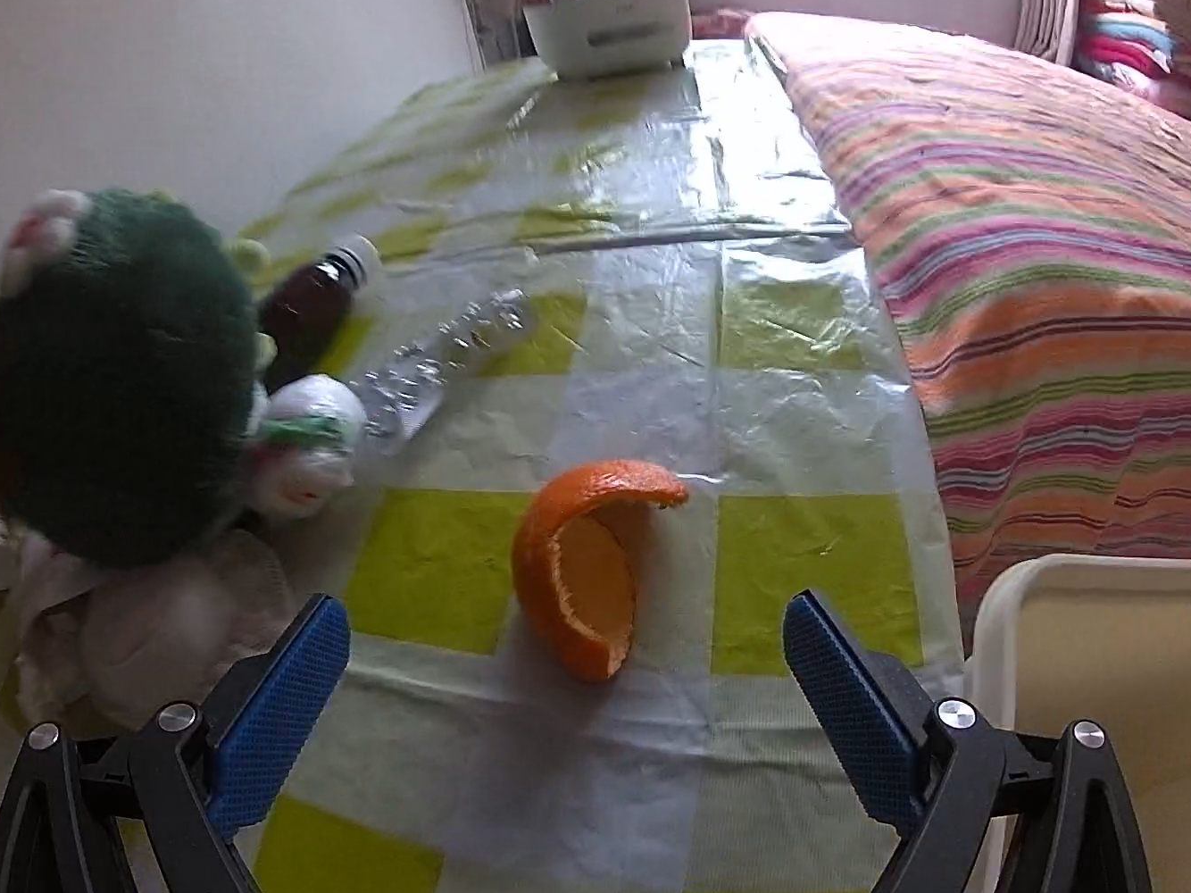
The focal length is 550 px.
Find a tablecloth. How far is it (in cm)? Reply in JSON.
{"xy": [793, 544], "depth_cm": 13.9}
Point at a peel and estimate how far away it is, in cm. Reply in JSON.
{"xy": [587, 563], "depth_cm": 12.7}
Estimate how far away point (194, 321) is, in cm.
10.5
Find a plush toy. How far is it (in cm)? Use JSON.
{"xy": [114, 401], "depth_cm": 9.4}
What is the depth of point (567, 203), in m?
0.312
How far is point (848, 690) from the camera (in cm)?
7.7
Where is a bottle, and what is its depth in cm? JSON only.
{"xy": [317, 304], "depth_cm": 24.3}
